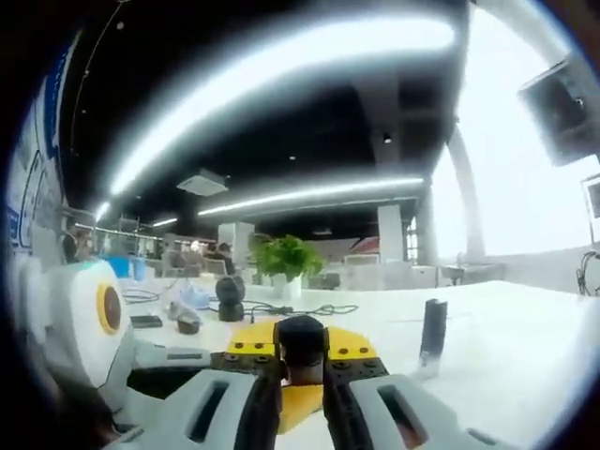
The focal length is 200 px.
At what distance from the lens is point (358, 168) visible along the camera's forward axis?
3.345m

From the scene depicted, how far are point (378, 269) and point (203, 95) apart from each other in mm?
2457

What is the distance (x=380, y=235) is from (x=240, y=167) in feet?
11.676

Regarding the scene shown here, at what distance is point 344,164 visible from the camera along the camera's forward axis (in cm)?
325.4

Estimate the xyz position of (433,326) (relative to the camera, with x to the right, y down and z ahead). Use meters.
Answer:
(0.175, 0.134, 0.215)

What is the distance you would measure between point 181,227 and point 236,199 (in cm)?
169.8

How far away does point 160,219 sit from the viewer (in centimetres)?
409.7

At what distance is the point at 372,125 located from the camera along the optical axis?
2.285 metres

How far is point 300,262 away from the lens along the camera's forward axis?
0.893m

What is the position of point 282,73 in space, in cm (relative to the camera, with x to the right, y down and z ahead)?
(-26.8, -159.7, 152.4)

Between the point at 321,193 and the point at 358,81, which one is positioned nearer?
the point at 358,81

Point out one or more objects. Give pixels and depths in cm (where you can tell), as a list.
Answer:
- black cable (300, 309)
- potted plant (286, 262): 88.0 cm
- dark rounded cap (300, 339): 9.9 cm

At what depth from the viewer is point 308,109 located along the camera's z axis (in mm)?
2065

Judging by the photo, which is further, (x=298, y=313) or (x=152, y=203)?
(x=152, y=203)

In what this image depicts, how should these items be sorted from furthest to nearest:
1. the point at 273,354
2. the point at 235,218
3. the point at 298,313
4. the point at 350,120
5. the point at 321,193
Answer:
the point at 235,218 > the point at 321,193 > the point at 350,120 > the point at 298,313 > the point at 273,354

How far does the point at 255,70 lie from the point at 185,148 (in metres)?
1.820

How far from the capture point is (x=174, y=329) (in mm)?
364

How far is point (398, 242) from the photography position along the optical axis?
14.887 feet
